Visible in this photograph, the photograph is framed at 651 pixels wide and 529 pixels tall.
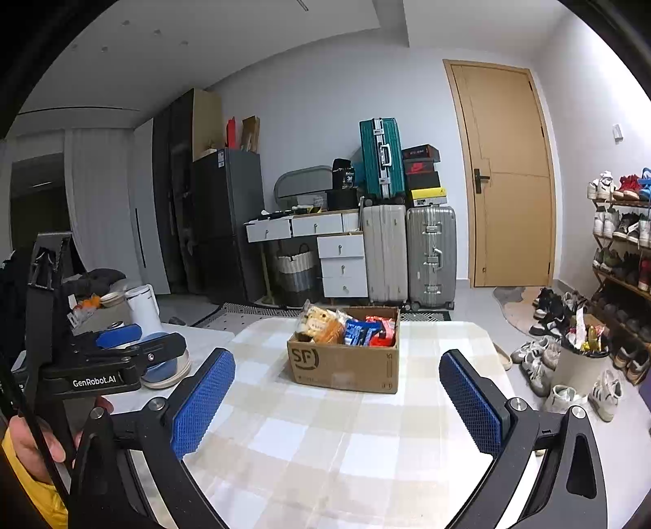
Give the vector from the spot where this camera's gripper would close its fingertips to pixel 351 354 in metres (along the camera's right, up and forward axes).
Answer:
(0.024, -0.085, 0.280)

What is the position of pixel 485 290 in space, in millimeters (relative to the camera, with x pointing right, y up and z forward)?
(1416, -73, 2081)

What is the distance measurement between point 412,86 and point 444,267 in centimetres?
174.8

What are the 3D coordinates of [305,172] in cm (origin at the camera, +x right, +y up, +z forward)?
(-28.3, 101.1, 213.3)

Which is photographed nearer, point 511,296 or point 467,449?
point 467,449

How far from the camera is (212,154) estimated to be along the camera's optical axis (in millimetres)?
1869

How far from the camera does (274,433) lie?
1.156 feet

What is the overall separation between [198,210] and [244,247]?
0.66 m

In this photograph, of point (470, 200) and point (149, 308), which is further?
point (470, 200)

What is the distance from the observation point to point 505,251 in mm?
1992

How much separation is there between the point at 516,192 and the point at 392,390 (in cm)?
239.0

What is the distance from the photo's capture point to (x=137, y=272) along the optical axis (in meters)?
2.64

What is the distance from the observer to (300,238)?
206.8 centimetres

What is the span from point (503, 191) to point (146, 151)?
13.511 feet

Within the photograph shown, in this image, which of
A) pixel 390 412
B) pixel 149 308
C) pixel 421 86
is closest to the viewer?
pixel 390 412

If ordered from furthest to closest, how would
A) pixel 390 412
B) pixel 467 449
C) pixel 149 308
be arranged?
pixel 149 308 → pixel 390 412 → pixel 467 449

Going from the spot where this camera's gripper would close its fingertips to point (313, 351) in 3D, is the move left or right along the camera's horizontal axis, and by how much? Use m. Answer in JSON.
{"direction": "left", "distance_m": 0.042}

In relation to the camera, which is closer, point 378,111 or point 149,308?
point 149,308

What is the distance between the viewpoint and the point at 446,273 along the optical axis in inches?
67.03

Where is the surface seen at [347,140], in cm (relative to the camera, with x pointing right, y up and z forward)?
(10.3, 131.0, 204.7)

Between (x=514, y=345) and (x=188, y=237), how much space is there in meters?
3.03

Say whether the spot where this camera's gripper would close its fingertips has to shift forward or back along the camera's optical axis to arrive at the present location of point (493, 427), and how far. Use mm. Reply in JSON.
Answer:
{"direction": "back", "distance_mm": 70}

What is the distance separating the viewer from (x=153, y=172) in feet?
7.30

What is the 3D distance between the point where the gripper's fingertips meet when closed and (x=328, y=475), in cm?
26.9

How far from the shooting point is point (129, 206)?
243.0 centimetres

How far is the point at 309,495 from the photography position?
9.37 inches

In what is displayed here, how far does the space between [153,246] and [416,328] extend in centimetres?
317.9
